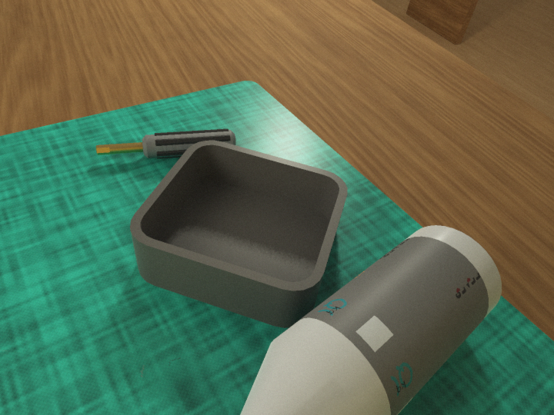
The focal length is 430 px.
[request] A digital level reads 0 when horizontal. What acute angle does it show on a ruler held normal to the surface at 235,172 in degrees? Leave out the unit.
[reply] 0
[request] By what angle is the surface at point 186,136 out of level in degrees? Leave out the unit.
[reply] 9
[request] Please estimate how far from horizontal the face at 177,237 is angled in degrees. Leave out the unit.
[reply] 0
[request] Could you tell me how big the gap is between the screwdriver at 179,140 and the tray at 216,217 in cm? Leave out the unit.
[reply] 2.5
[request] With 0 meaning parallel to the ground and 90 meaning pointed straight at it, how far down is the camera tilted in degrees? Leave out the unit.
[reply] 44
